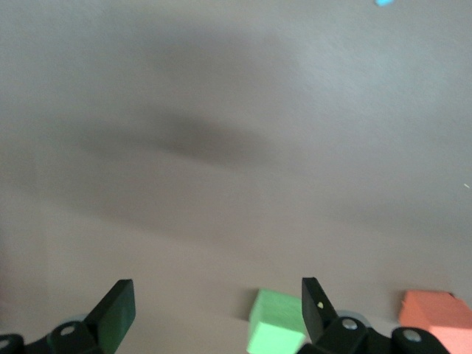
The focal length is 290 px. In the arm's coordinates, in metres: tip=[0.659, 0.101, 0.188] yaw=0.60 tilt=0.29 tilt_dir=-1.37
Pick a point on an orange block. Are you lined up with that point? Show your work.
Orange block: pixel (436, 313)
Spot straight below the gripper: (245, 168)
Offset right in the image ≈ 0.240 m
Offset up in the image ≈ -0.172 m
Image right, in the arm's axes = (cos(yaw), sin(yaw)) = (cos(0.60), sin(0.60)) = (0.825, 0.565)
Image up, in the arm's axes = (-sin(yaw), cos(yaw)) = (-0.565, 0.825)
Move = offset right × image right + offset up × image up = 0.240 × (0.825, 0.565) + (-0.172) × (-0.565, 0.825) = (0.295, -0.006) m
Goal = tip + move = (0.659, 0.101) + (0.295, -0.006) = (0.954, 0.095) m
Length of the move = √(0.295² + (-0.006)²) = 0.295 m
Lined up (within 0.02 m)? 0.295 ≥ 0.02, so no
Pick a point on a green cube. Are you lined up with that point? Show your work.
Green cube: pixel (276, 318)
Spot straight below the gripper: (245, 168)
Offset right in the image ≈ 0.044 m
Offset up in the image ≈ -0.189 m
Image right, in the arm's axes = (cos(yaw), sin(yaw)) = (cos(0.60), sin(0.60)) = (0.825, 0.565)
Image up, in the arm's axes = (-sin(yaw), cos(yaw)) = (-0.565, 0.825)
Move = offset right × image right + offset up × image up = 0.044 × (0.825, 0.565) + (-0.189) × (-0.565, 0.825) = (0.143, -0.131) m
Goal = tip + move = (0.659, 0.101) + (0.143, -0.131) = (0.802, -0.030) m
Length of the move = √(0.143² + (-0.131)²) = 0.194 m
Lined up (within 0.02 m)? 0.194 ≥ 0.02, so no
